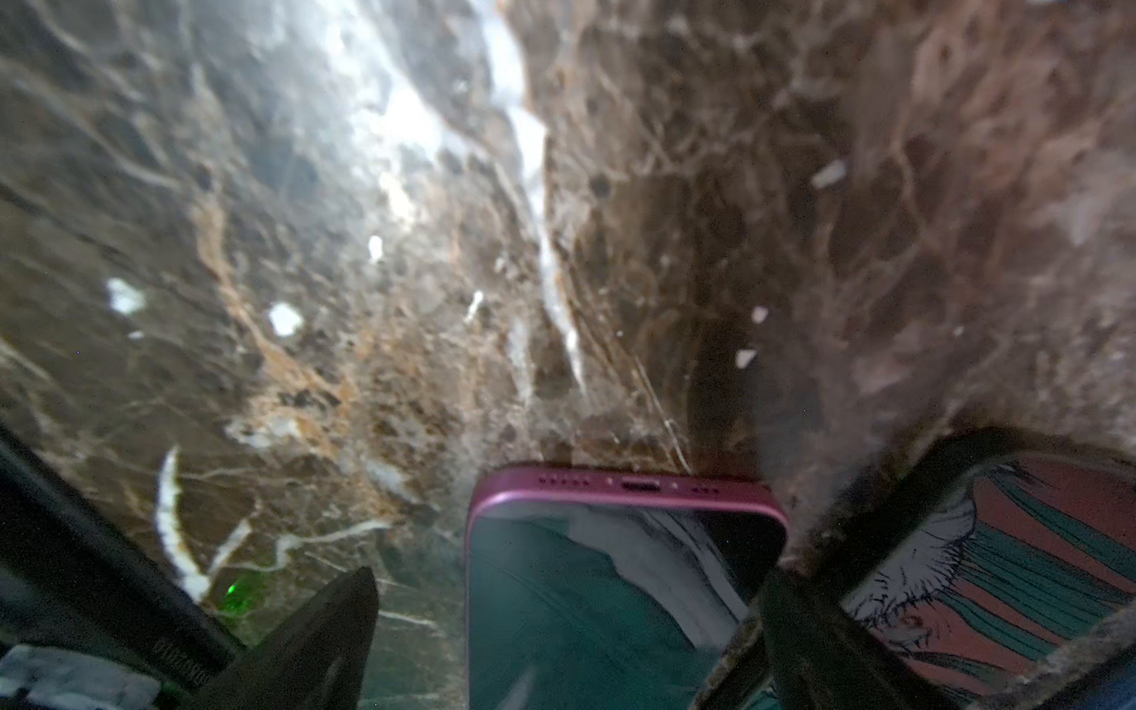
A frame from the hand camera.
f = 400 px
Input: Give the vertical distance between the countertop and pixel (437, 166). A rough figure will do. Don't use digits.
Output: zero millimetres
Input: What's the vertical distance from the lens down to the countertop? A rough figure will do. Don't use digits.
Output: sixty-three millimetres
